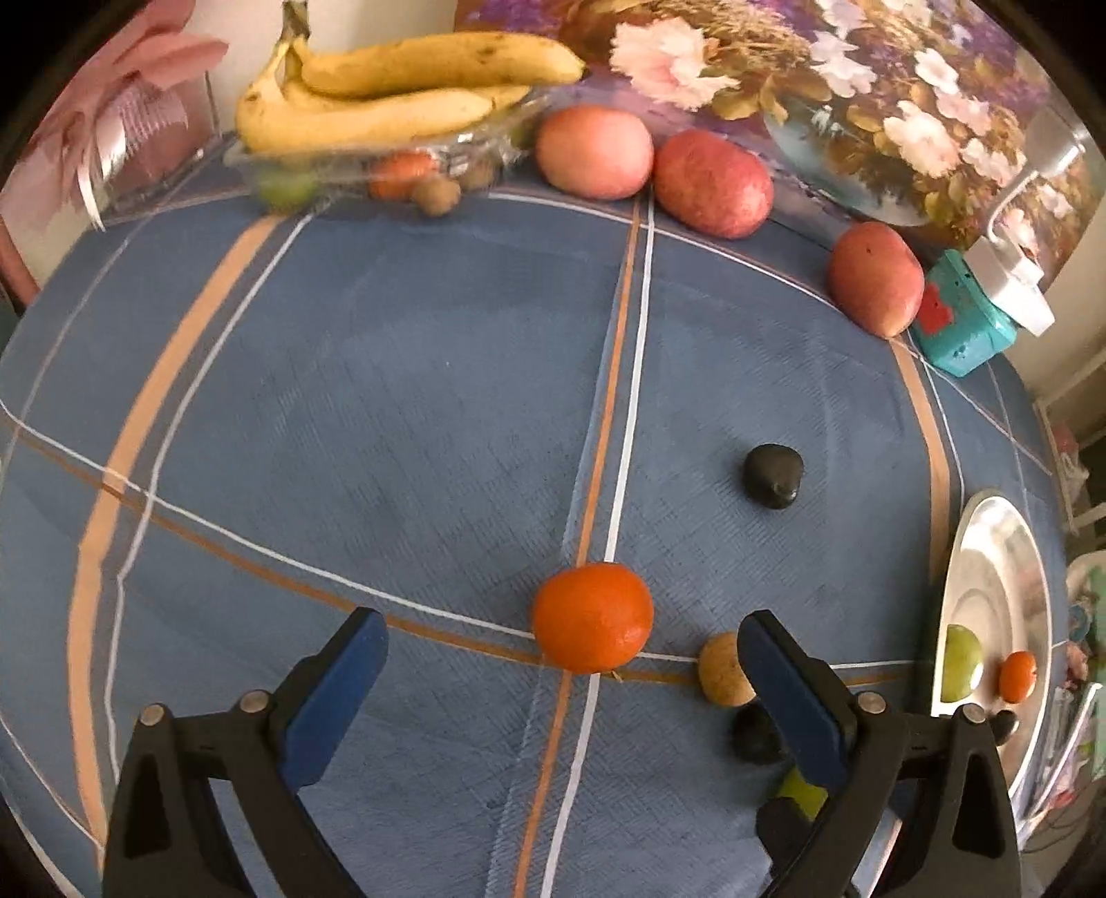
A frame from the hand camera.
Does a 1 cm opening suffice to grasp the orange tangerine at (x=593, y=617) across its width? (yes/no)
no

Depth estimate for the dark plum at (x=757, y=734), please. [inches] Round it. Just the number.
5

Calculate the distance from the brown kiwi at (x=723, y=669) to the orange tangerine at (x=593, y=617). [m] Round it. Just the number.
0.05

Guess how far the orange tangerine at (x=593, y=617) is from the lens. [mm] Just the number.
108

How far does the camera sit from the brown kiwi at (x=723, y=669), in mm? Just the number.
121

